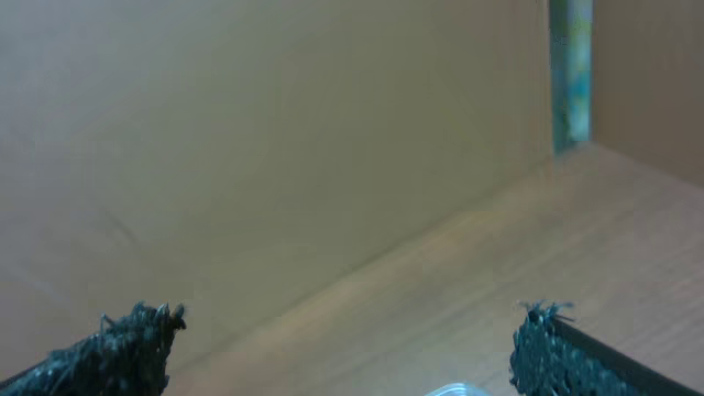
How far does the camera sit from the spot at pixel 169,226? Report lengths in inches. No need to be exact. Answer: 19
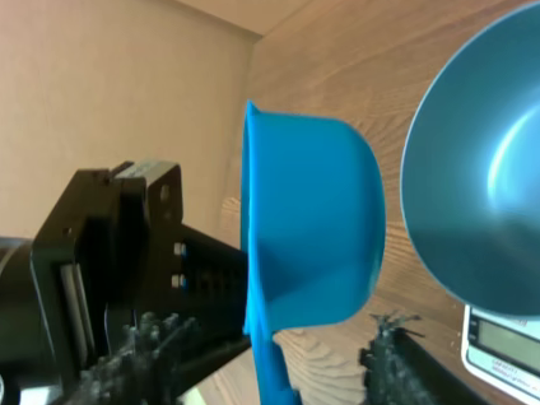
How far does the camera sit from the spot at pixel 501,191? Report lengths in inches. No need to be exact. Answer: 11
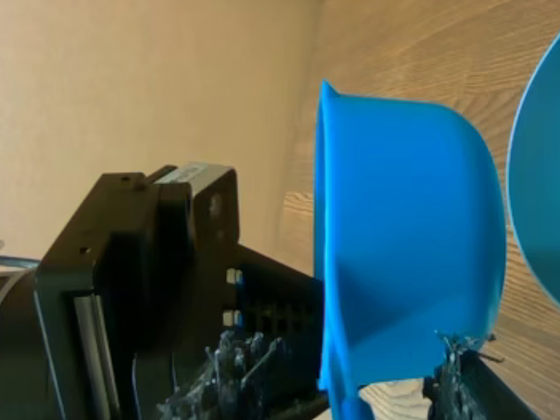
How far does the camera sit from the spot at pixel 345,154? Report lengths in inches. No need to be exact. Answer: 5
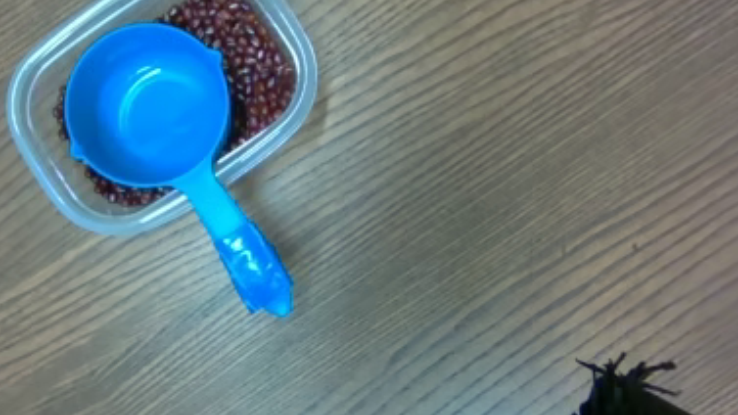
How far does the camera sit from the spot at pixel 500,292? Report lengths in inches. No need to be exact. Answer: 16
